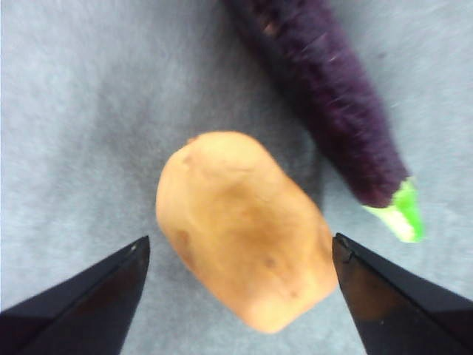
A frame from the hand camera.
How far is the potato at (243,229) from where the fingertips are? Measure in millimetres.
7 millimetres
